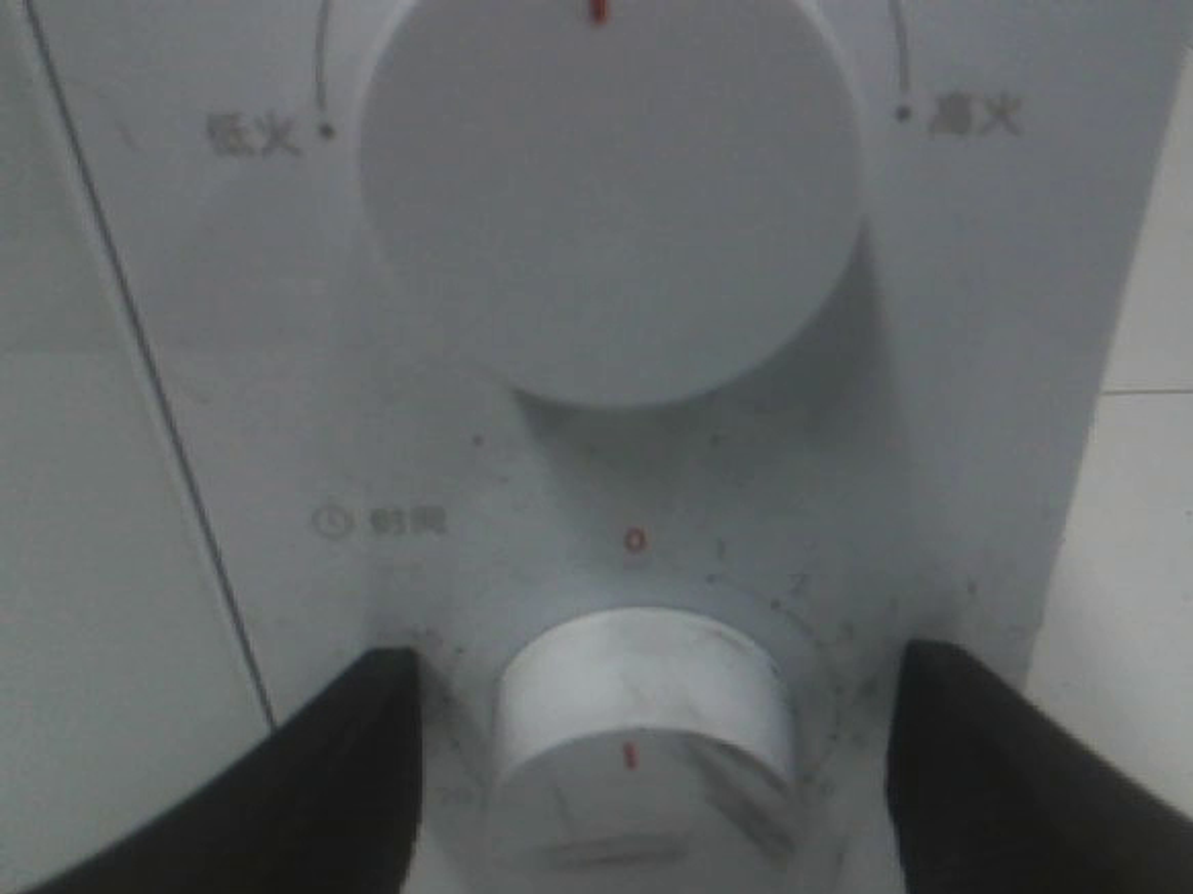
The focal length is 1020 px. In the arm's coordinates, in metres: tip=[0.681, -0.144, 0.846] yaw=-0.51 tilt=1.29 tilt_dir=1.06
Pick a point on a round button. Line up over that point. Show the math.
Round button: at (611, 204)
Spot straight below the gripper: (656, 718)
Offset right in the image ≈ -0.004 m
Offset up in the image ≈ -0.009 m, after correcting for the viewing angle (in raw pixels, the point is above the landing spot)
Image right, in the arm's axes = (cos(yaw), sin(yaw)) = (cos(-0.51), sin(-0.51)) = (0.873, -0.488)
Image up, in the arm's axes = (-sin(yaw), cos(yaw)) = (0.488, 0.873)
Move = offset right × image right + offset up × image up = -0.004 × (0.873, -0.488) + (-0.009) × (0.488, 0.873) = (-0.008, -0.006) m
Goal = tip + move = (0.681, -0.144) + (-0.008, -0.006) = (0.673, -0.150) m
Length of the move = √((-0.008)² + (-0.006)²) = 0.010 m
Lined up before the move (within 0.02 m)? 0.010 < 0.02, so yes
